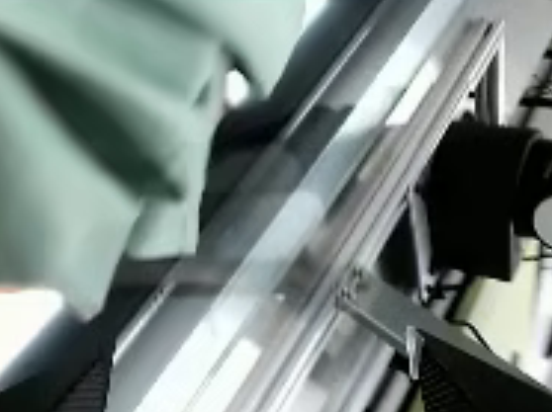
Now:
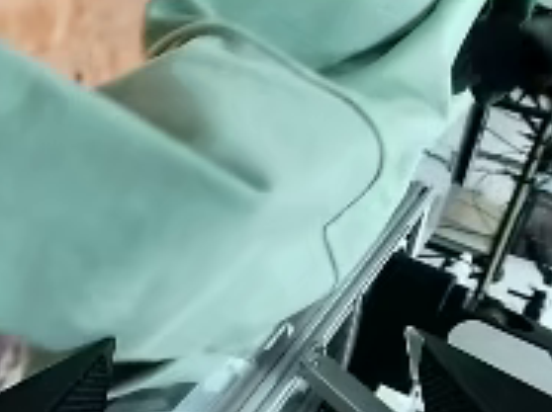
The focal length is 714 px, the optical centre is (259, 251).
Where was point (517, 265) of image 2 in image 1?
out of view
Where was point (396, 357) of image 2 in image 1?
[479, 244]
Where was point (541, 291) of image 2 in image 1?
out of view
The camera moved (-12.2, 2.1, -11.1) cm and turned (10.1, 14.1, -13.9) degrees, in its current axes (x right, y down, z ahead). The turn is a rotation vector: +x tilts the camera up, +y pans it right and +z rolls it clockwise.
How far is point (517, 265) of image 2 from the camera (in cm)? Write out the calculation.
In image 1: out of view, so can't triangulate
Depth ~ 345.3 cm
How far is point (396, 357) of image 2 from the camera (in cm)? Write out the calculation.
In image 1: (479, 244)
Lens distortion: small
Without the rotation = (479, 244) rotated by (-10.1, -14.1, 13.9) degrees = (281, 399)
Disparity in x = 281 - 396 = -115 px
Pixels from centre = 281 - 259 = 22 px
Depth = (focal length * move right - pixels from centre * move ahead) / disparity = (714 * (-12.2) - 22 * (-11.1)) / (-115) = (-8710.8 - (-244.2)) / (-115) = -8466.6 / (-115) = 73.6 cm
